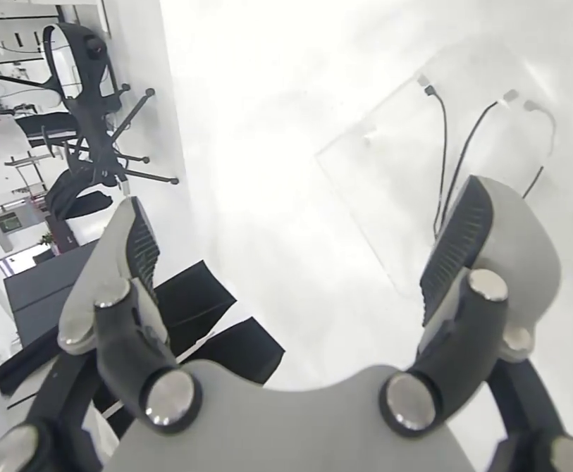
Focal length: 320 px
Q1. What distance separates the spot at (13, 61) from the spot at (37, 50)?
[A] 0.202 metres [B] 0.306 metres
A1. [A]

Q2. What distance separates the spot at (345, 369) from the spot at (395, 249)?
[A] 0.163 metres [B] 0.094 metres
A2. [A]

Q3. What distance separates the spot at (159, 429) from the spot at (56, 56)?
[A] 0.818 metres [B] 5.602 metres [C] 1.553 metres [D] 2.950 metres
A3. [D]

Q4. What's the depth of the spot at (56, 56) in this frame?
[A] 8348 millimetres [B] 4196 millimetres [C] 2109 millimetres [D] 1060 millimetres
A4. [C]

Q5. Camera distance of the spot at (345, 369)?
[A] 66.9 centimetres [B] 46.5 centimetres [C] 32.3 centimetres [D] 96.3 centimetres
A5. [C]

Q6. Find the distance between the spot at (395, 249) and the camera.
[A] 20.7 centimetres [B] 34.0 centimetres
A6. [A]

